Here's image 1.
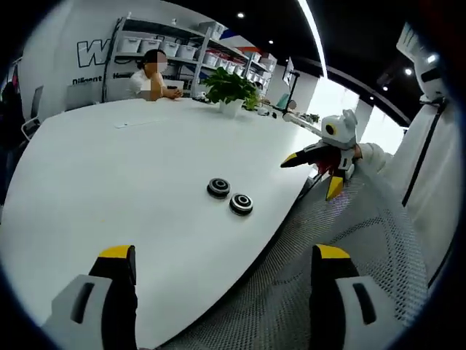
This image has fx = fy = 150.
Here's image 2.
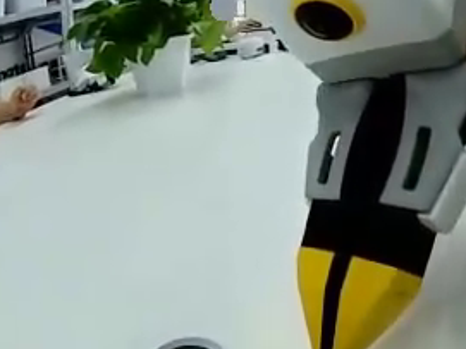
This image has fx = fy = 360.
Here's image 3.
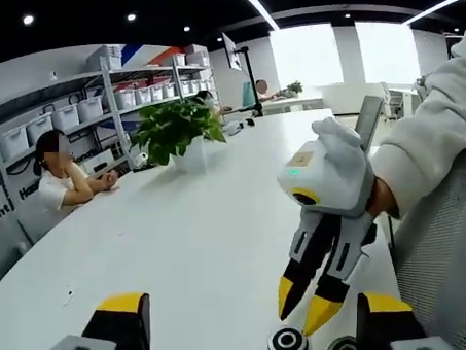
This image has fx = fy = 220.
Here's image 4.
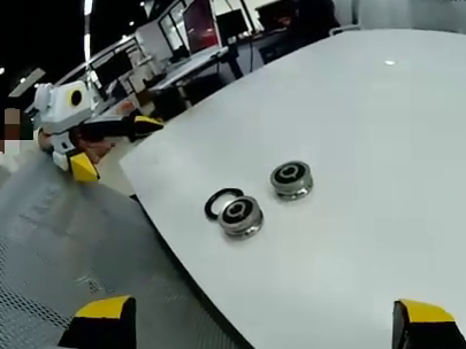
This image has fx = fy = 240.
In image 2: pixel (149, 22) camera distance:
72.4 centimetres.
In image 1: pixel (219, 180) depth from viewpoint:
30.7 centimetres.
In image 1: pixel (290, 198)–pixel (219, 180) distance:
18.5 centimetres.
